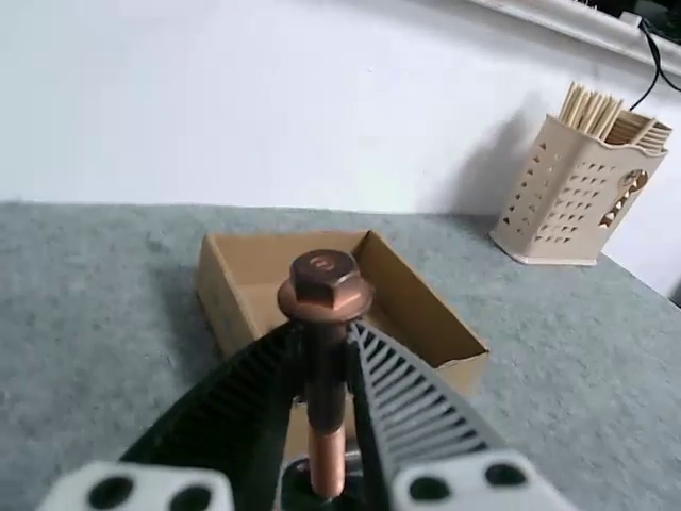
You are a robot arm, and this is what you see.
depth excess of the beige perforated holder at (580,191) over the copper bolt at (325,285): 42.3 cm.
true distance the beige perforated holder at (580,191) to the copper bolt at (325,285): 50.7 cm.
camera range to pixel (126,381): 28.2 cm.
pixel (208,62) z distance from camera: 40.5 cm.
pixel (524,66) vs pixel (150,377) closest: Pixel (150,377).
